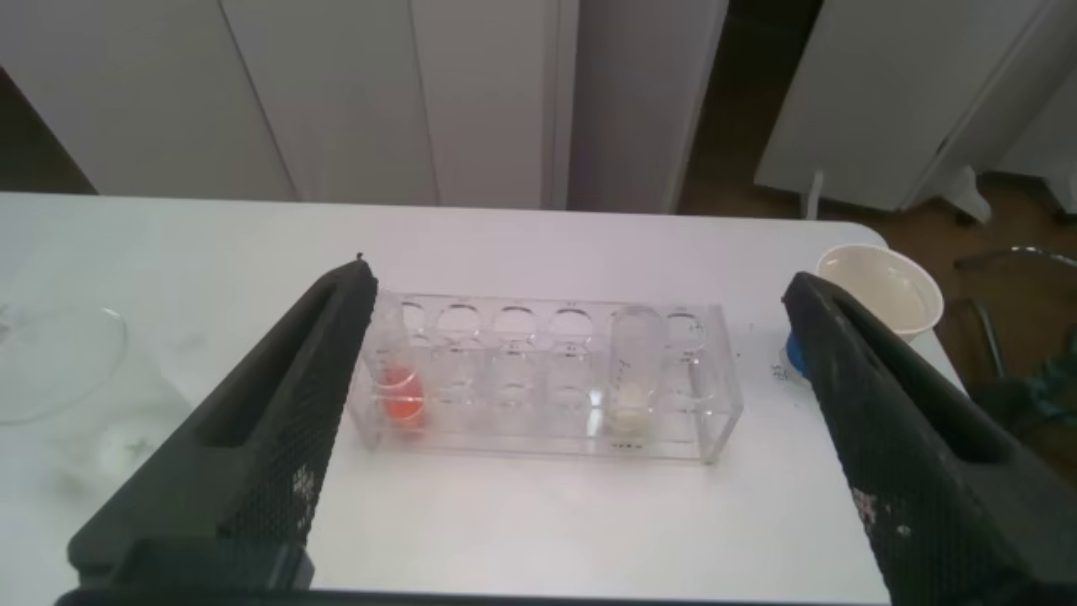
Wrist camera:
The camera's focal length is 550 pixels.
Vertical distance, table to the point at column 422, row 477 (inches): 0.0
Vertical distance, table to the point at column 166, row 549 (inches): 11.1
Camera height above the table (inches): 13.7
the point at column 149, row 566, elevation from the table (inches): 11.1
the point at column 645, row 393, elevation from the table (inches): 2.2
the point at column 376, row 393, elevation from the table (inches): 1.8
